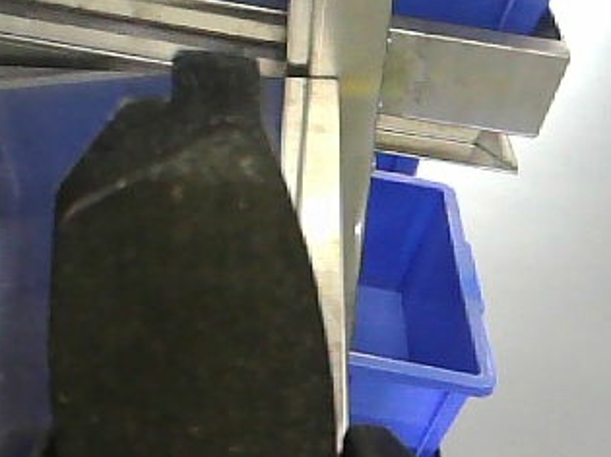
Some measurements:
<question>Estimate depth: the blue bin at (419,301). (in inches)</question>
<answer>Roughly 55.0 inches.</answer>
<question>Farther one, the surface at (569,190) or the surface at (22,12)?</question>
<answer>The surface at (569,190).</answer>
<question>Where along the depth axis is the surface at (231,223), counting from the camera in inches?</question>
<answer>Roughly 4.3 inches.</answer>
